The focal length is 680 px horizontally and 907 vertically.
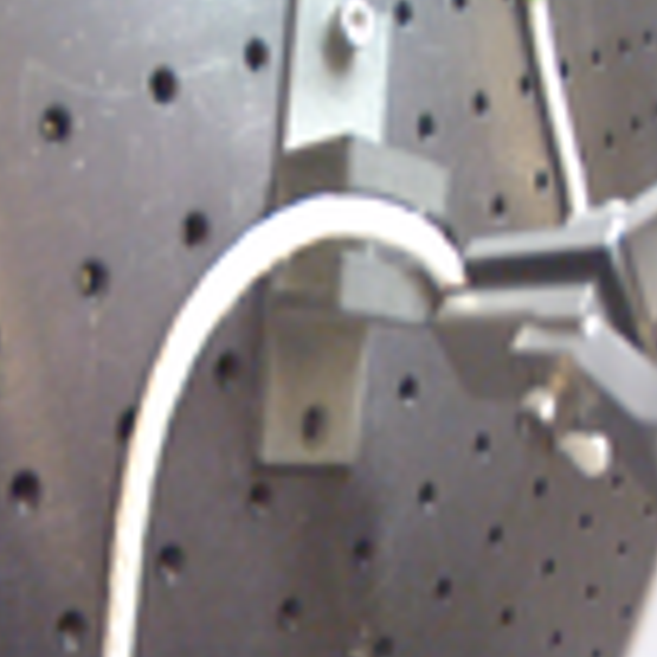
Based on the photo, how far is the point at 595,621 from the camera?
0.244m

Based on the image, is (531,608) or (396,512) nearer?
(396,512)

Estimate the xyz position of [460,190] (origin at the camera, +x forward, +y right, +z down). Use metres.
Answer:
(0.187, 0.037, -0.029)

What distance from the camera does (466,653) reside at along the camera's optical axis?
0.197m

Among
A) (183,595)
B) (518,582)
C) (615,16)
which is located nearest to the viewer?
(183,595)

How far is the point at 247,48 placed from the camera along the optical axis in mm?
151

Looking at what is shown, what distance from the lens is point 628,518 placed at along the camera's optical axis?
256mm

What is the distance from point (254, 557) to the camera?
15.0cm

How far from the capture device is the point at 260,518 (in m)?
0.151

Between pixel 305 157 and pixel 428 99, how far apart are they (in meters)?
0.053

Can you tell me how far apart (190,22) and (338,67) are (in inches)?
1.47

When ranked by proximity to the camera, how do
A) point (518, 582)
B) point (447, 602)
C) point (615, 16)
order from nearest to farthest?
point (447, 602), point (518, 582), point (615, 16)

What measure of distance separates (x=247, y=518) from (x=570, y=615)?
14.4cm

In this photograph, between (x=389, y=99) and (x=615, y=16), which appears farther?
(x=615, y=16)

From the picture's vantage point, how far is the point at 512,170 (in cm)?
20.1

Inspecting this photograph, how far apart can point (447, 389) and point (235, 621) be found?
76mm

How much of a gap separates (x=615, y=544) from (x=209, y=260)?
0.631 feet

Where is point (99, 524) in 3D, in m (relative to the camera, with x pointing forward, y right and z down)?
(0.128, -0.046, 0.030)

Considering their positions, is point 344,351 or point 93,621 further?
point 344,351

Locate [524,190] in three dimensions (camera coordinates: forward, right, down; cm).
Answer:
(20.5, 6.2, -3.3)

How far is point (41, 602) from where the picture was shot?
121mm

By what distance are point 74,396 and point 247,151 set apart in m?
0.055

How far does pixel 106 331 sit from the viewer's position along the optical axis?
128 millimetres
